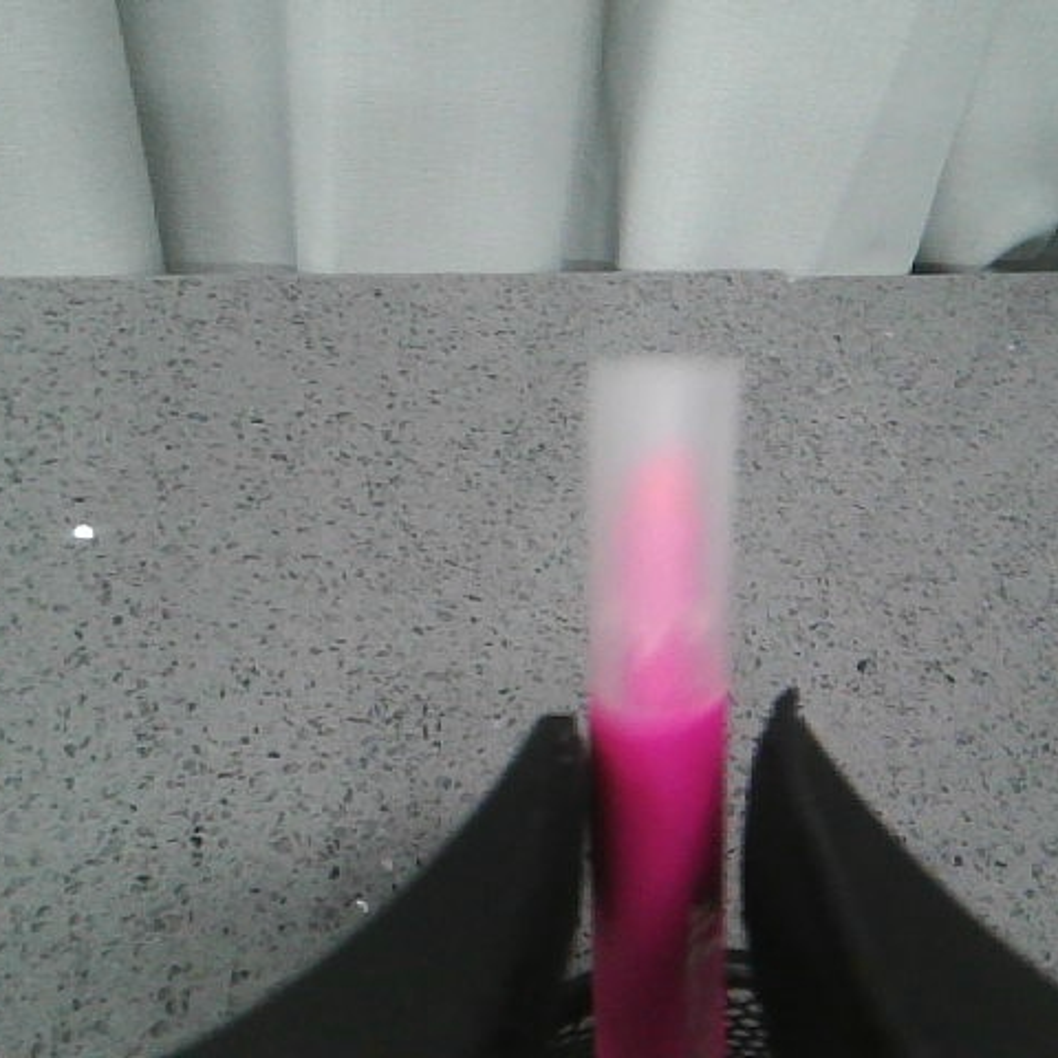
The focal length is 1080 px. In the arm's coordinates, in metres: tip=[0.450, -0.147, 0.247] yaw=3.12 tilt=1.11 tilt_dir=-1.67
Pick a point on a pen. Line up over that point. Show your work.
Pen: pixel (664, 730)
Going straight down, the gripper lands at: (671, 794)
Error right in the image ≈ -0.004 m
Error up in the image ≈ -0.002 m
Image right, in the arm's axes = (cos(yaw), sin(yaw)) = (cos(3.12), sin(3.12)) = (-1.000, 0.022)
Image up, in the arm's axes = (-sin(yaw), cos(yaw)) = (-0.022, -1.000)
Move = error right × image right + error up × image up = -0.004 × (-1.000, 0.022) + (-0.002) × (-0.022, -1.000) = (0.004, 0.002) m
New position = tip + move = (0.450, -0.147) + (0.004, 0.002) = (0.454, -0.145) m
Distance to move = √(0.004² + 0.002²) = 0.004 m
Lined up to begin with (within 0.02 m)? 0.004 < 0.02, so yes
